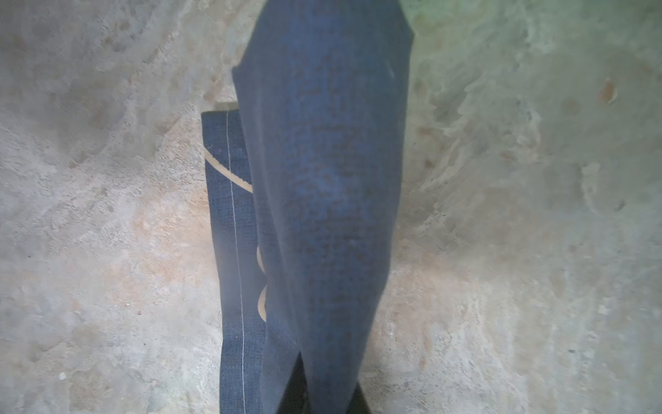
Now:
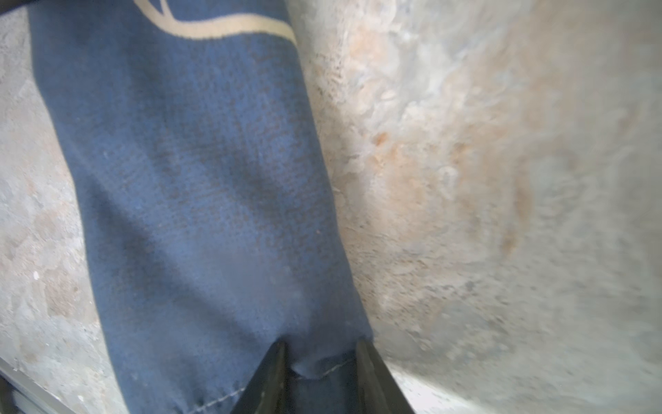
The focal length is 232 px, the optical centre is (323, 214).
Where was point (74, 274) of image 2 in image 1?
[116, 374]
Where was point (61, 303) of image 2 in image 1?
[95, 398]
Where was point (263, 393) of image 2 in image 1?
moved
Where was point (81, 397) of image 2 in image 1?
out of view
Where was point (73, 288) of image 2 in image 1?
[112, 386]
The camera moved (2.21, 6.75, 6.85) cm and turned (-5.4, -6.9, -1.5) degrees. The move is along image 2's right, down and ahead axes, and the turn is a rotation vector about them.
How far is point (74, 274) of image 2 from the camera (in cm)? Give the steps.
In image 1: (116, 374)
Lens distortion: small, but non-square pixels can throw off triangulation
Depth: about 17.2 cm
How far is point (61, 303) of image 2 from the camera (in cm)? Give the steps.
In image 1: (95, 398)
Lens distortion: small, but non-square pixels can throw off triangulation
Depth: about 18.7 cm
